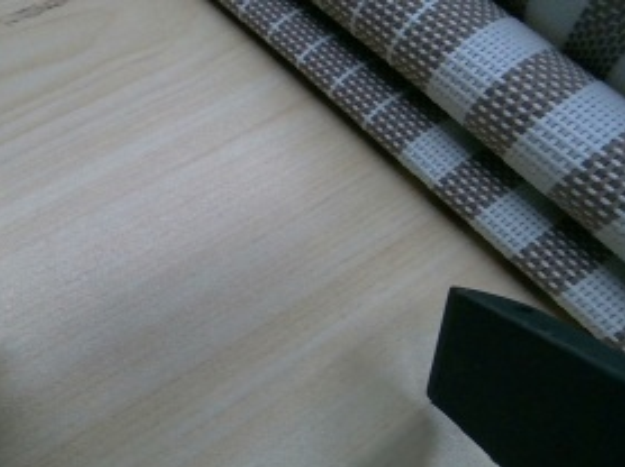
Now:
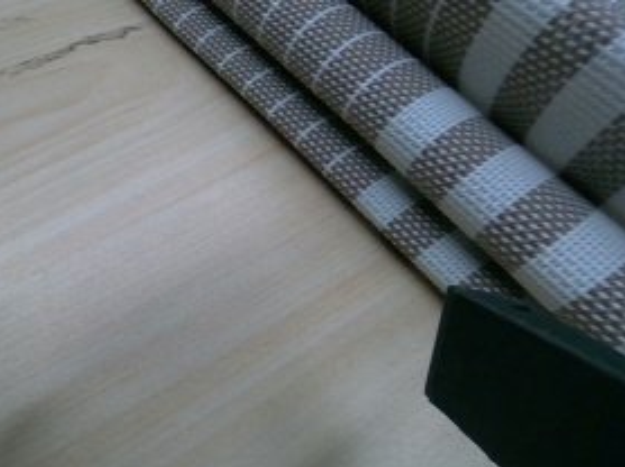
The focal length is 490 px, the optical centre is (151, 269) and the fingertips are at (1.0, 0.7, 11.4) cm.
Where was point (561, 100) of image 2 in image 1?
out of view
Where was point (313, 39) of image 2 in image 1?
out of view
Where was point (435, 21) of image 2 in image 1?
out of view
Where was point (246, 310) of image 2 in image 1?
[278, 280]
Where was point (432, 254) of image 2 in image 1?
[494, 213]
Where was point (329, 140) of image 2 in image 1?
[369, 86]
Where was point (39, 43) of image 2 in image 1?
out of view
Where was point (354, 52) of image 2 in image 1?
out of view
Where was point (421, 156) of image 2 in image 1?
[485, 96]
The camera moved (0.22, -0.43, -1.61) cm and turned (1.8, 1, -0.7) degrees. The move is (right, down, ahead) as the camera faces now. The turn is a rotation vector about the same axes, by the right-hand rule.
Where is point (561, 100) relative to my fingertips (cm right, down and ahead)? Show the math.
Same point in image 1: out of view, so can't triangulate
Estimated depth ≈ 10.9 cm
Right of the camera = (x - centre x) × depth / focal length = (561 - 151) × 10.9 / 490 = 9.1 cm
Down from the camera = (y - centre y) × depth / focal length = (100 - 269) × 10.9 / 490 = -3.8 cm
From the fingertips = (right, down, depth) - fingertips = (9.1, -3.8, 10.9) - (1.0, 0.7, 11.4) = (8.1, -4.5, -0.5) cm
Would the fingertips close on that exact spot? no
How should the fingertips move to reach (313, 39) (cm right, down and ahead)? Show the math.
Same point in image 1: out of view, so can't triangulate
Estimated depth ≈ 14.0 cm
Right of the camera = (x - centre x) × depth / focal length = (313 - 151) × 14.0 / 490 = 4.6 cm
Down from the camera = (y - centre y) × depth / focal length = (39 - 269) × 14.0 / 490 = -6.6 cm
From the fingertips = (right, down, depth) - fingertips = (4.6, -6.6, 14.0) - (1.0, 0.7, 11.4) = (3.6, -7.3, 2.6) cm
Would the fingertips close on that exact spot? no
